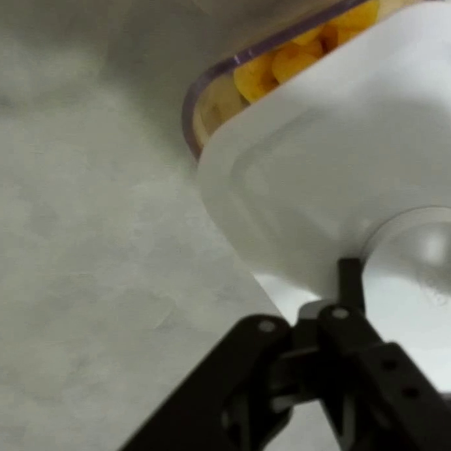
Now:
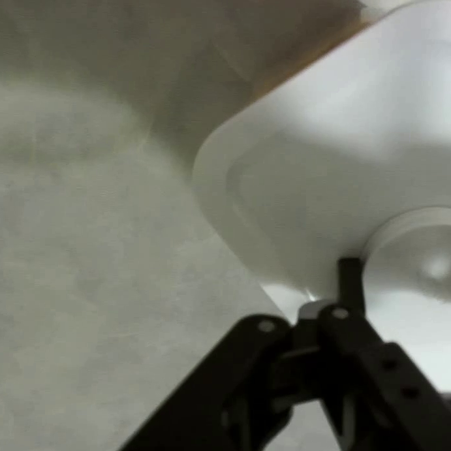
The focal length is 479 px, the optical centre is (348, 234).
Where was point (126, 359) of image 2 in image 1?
[83, 298]
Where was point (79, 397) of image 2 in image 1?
[36, 335]
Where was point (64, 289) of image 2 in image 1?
[18, 224]
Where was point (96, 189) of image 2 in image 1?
[48, 121]
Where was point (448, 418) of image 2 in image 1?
on the gripper
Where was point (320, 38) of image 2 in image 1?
out of view
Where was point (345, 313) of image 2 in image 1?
on the gripper
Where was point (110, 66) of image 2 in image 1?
out of view
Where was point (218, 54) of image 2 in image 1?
out of view
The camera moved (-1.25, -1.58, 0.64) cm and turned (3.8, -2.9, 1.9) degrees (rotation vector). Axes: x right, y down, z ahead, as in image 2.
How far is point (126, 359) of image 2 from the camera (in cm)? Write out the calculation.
Same point in image 1: (83, 298)
Lens distortion: small
With the camera's turn undone = (83, 298) rotated by (-3.8, 2.9, -1.9) degrees = (114, 337)
Parallax in y = 337 - 359 = -22 px
Pixels from centre = 337 - 234 = 103 px
Depth = (focal length · move down - pixels from centre · move ahead) / parallax = (479 · (-1.58) - 103 · 0.64) / (-22) = (-756.82 - 65.92) / (-22) = -822.74 / (-22) = 37.4 cm
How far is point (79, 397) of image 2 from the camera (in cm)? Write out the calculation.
Same point in image 1: (36, 335)
Lens distortion: small
With the camera's turn undone = (36, 335) rotated by (-3.8, 2.9, -1.9) degrees = (69, 375)
Parallax in y = 375 - 397 = -22 px
Pixels from centre = 375 - 234 = 141 px
Depth = (focal length · move down - pixels from centre · move ahead) / parallax = (479 · (-1.58) - 141 · 0.64) / (-22) = (-756.82 - 90.24) / (-22) = -847.06 / (-22) = 38.5 cm
